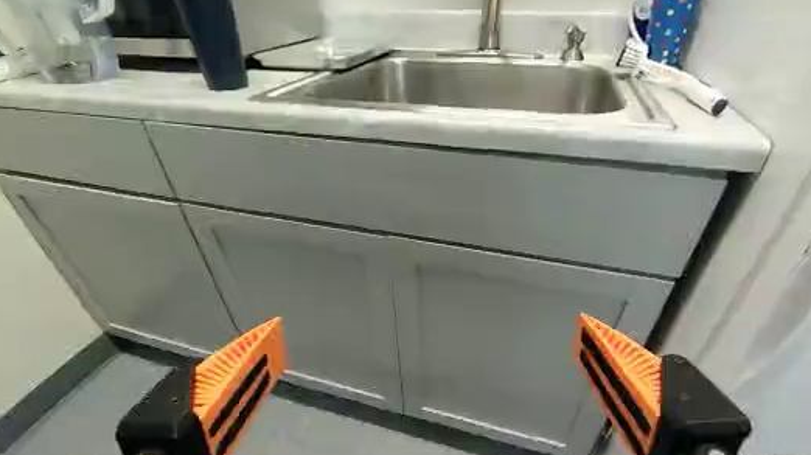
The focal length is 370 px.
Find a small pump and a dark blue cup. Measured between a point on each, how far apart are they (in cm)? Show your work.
Small pump: at (574, 44), depth ~ 83.5 cm
Dark blue cup: at (210, 30), depth ~ 60.7 cm
Offset across the image ~ 69.5 cm
Depth offset = 83.5 - 60.7 = 22.8 cm
Total distance = sqrt(offset across the image**2 + depth offset**2) = sqrt(69.5**2 + 22.8**2) = 73.1 cm
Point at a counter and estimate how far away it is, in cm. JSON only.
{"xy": [539, 135], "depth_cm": 47.3}
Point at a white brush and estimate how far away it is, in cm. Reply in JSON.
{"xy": [689, 87], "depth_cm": 55.6}
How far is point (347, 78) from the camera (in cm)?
79.1
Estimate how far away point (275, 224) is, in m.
0.700
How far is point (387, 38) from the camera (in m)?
1.029
